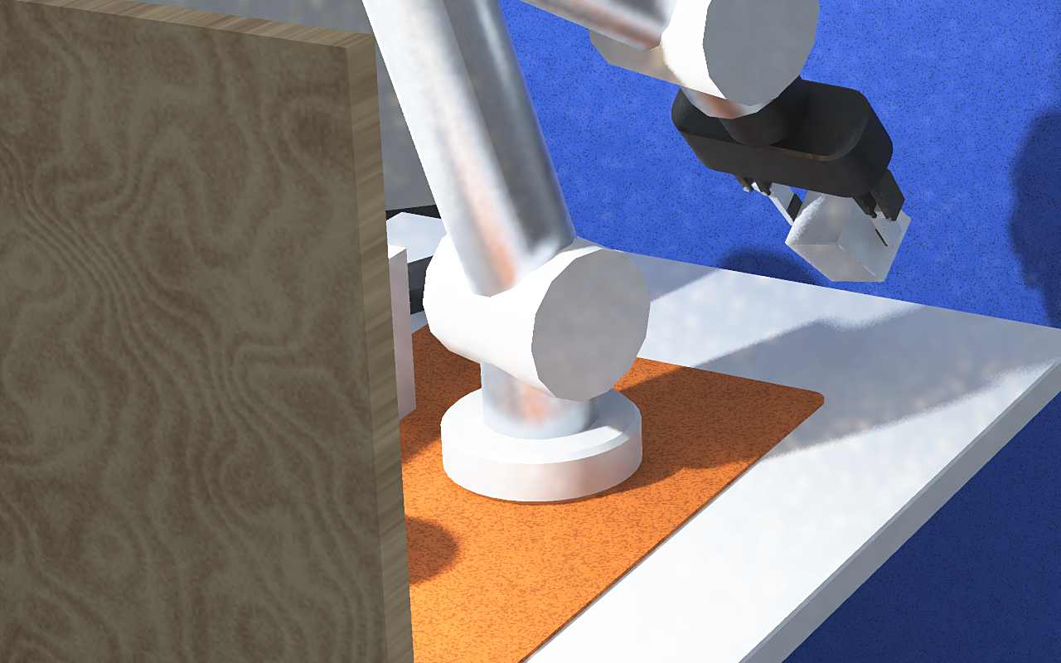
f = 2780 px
**what is distance of the cube @ (841, 239) to the camera
In meters, please. Answer in JSON.**
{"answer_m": 1.95}

**How far off is the spot at (638, 110) from whoever took this picture, in meters? Answer in JSON.**
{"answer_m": 2.33}

**Range to the spot at (729, 144), in meters? Answer in JSON.**
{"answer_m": 1.87}

**Of the two, the spot at (466, 487) and the spot at (948, 49), which is closest to the camera? Answer in JSON.**
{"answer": "spot at (466, 487)"}

**From the camera, how far is the spot at (781, 94), in meters? Answer in JSON.**
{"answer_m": 1.81}

**Where along the depth axis is the spot at (794, 353), counting from the camera, in meters? Answer in JSON.**
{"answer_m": 2.02}

**Can you measure the cube @ (841, 239) to the spot at (638, 110), in meters? Answer in JSON.**
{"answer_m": 0.42}

